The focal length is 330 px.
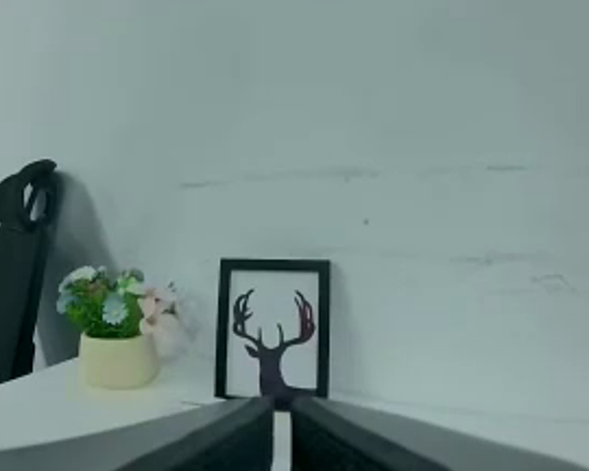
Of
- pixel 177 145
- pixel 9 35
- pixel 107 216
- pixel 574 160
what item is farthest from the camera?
pixel 9 35

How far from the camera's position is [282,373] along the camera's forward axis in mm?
412

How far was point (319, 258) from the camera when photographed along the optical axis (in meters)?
0.453

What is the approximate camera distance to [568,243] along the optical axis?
32.4 centimetres

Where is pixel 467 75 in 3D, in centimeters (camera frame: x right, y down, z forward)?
(21.5, -19.7, 35.9)

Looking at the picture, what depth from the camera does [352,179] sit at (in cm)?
42.9

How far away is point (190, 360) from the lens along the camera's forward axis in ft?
1.759

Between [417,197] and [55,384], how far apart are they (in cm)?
58.6

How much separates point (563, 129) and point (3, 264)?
3.632 feet

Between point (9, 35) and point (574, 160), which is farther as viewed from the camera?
point (9, 35)

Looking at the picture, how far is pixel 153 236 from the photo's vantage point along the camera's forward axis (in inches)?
23.07

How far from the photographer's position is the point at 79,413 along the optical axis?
35.3 centimetres

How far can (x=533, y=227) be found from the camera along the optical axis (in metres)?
0.341

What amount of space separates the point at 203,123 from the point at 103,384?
44.4cm

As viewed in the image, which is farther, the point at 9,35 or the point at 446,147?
the point at 9,35

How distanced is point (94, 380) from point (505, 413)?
22.52 inches

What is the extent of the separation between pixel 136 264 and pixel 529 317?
2.142 feet

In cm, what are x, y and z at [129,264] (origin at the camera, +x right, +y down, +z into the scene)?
(-33.3, 6.0, 62.1)

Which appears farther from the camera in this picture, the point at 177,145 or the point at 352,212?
the point at 177,145

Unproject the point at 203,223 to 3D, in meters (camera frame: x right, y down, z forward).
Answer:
(-0.150, -0.020, 0.534)

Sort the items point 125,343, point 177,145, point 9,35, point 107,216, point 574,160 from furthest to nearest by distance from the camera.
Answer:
1. point 9,35
2. point 107,216
3. point 177,145
4. point 125,343
5. point 574,160

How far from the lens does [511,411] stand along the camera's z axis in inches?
13.90

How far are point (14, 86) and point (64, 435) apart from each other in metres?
1.177
